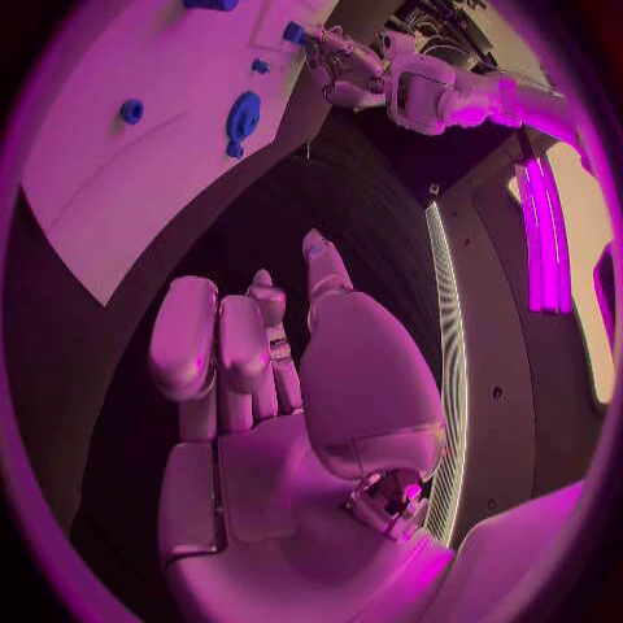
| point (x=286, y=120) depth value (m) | 0.29 |
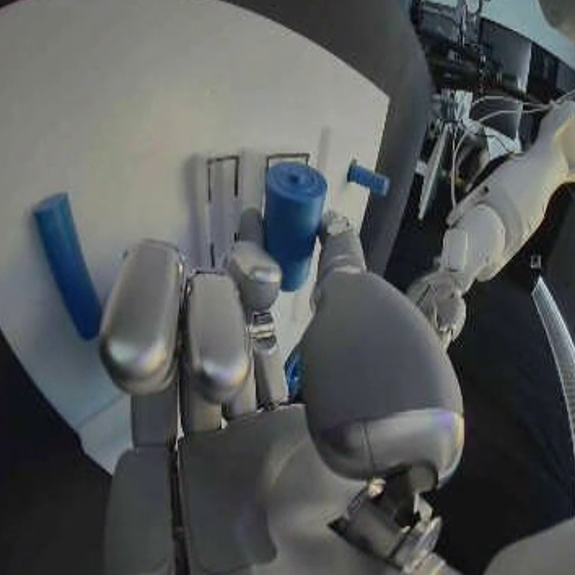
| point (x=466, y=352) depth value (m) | 1.07 |
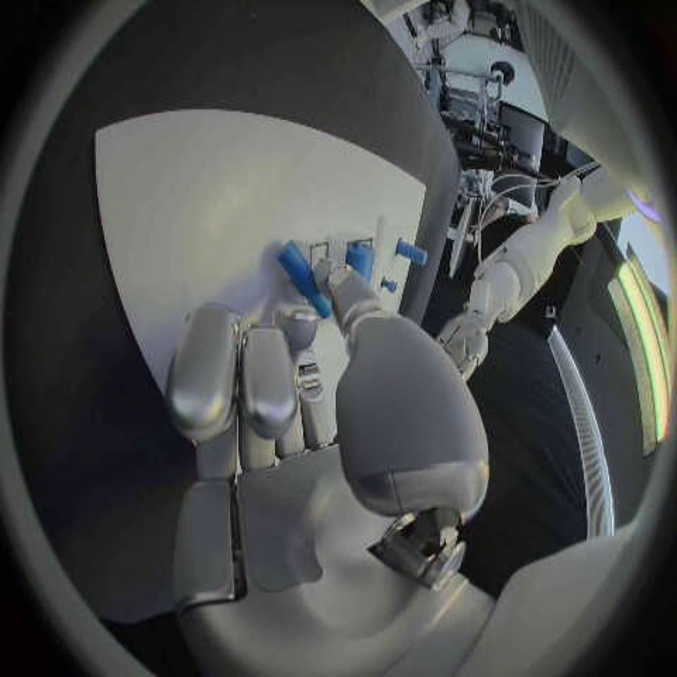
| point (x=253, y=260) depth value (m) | 0.11 |
